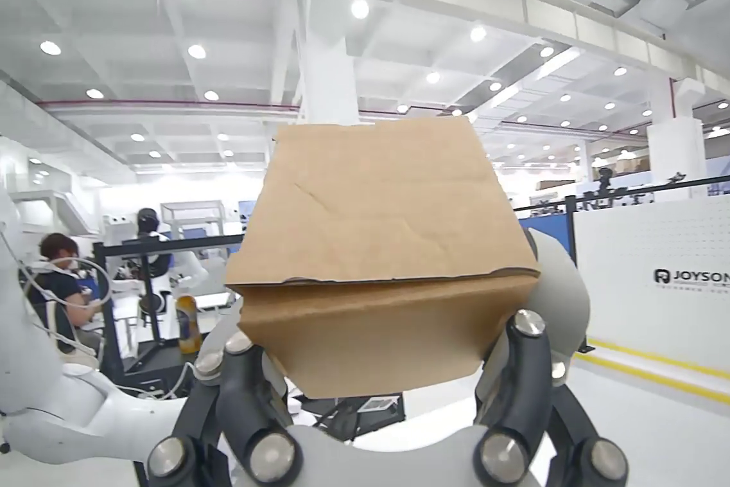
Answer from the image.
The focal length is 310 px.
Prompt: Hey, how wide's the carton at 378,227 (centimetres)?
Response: 8.4 cm

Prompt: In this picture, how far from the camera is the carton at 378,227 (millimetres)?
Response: 93 mm

